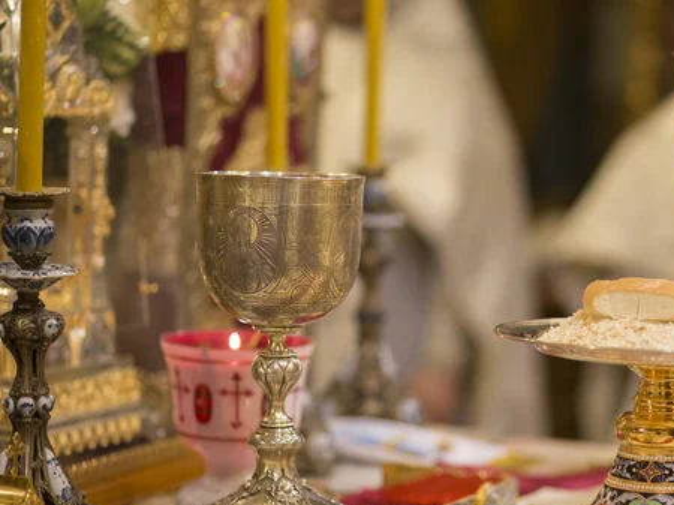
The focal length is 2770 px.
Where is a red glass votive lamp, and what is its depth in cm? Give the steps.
Position in the image: (222, 403)
Edges: (208, 502), (231, 331)
Span in the image = sqrt((231 - 208)^2 + (502 - 331)^2) = 173 px
Actual span ≈ 9.9 cm
Depth = focal length * actual span / span in the image = 2770 * 9.9 / 173 = 158.5 cm
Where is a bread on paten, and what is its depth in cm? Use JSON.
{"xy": [652, 300], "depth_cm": 144.6}
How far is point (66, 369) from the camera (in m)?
1.656
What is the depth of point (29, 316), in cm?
145.1
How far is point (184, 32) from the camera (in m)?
1.797
